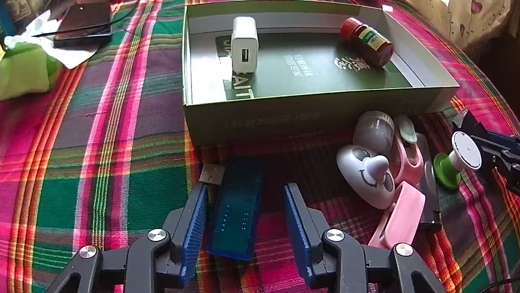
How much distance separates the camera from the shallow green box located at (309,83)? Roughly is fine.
7 inches
